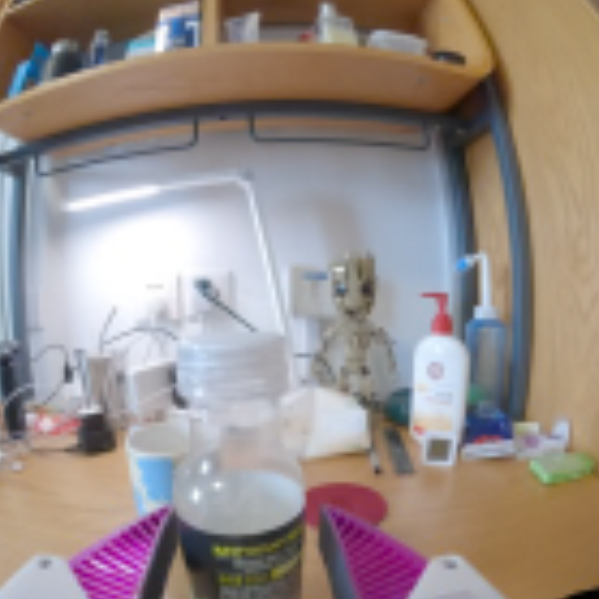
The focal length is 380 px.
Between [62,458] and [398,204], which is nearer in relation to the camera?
[62,458]

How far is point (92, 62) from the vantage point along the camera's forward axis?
42.4 centimetres

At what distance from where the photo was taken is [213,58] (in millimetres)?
414

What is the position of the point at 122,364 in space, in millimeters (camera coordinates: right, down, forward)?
(-277, 96, 540)

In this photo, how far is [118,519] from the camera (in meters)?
0.28

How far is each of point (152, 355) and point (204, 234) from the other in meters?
0.24

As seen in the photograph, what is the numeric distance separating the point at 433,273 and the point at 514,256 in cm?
21.4

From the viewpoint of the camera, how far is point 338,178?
688 millimetres

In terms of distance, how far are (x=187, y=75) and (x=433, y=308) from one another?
1.910 ft

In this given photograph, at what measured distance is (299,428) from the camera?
0.45 meters

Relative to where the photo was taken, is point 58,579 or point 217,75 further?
point 217,75

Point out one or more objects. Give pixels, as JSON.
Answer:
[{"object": "clear plastic bottle", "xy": [239, 506]}]

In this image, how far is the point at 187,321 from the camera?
25.80 inches

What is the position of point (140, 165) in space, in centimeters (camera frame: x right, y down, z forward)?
(-29.4, -26.9, 65.0)

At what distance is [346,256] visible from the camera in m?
0.53

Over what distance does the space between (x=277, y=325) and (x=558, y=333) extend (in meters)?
0.47

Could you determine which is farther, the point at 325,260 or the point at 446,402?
the point at 325,260

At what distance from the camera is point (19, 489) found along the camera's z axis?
0.30 metres
